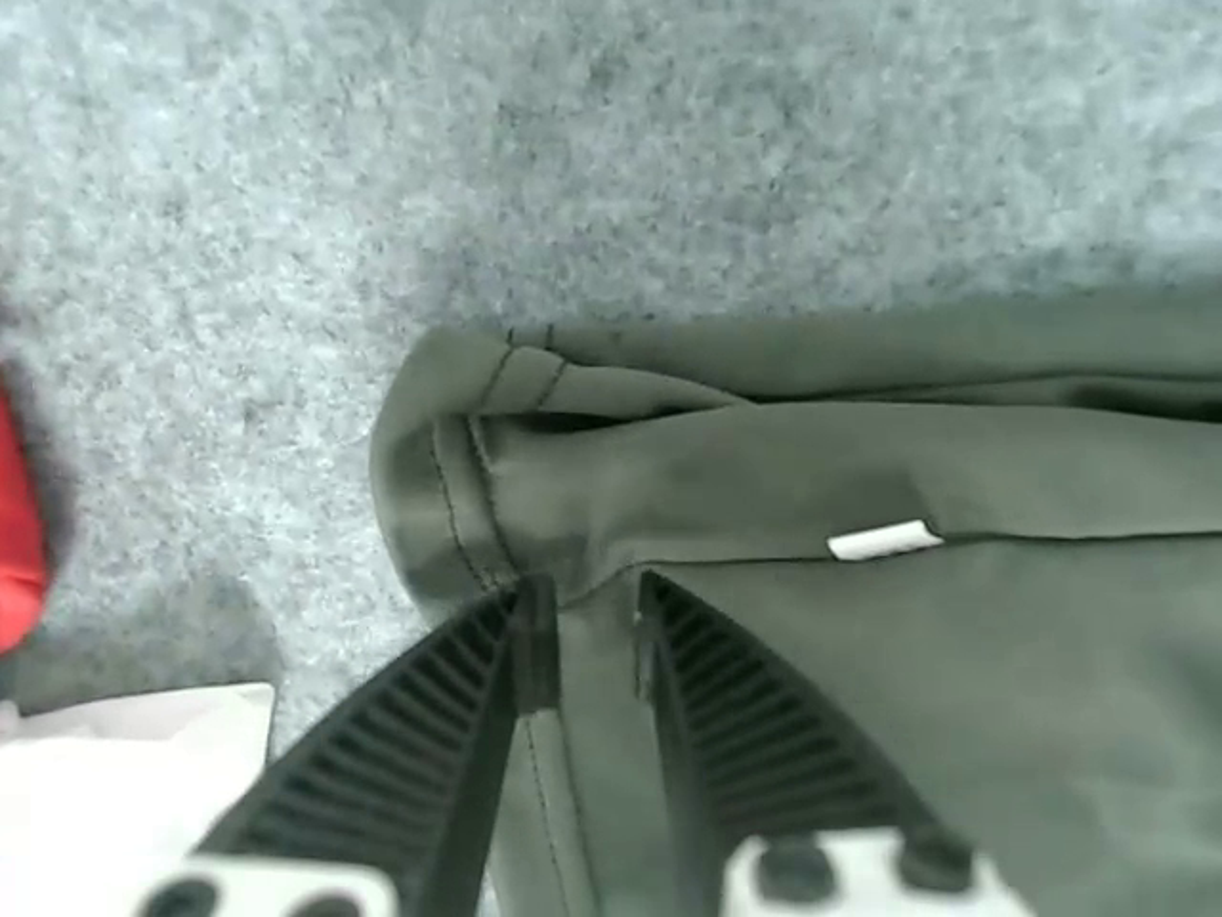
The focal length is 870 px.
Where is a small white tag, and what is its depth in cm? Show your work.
Position in the image: (883, 543)
Opposite edges: (831, 552), (928, 532)
Span in pixels = √((928 - 831)² + (552 - 532)²) = 99 px
Real span ≈ 1.6 cm
Distance = focal length · real span / span in pixels = 870 · 1.6 / 99 = 14.1 cm
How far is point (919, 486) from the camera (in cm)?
14.4
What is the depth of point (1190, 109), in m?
0.149
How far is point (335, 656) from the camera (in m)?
0.176
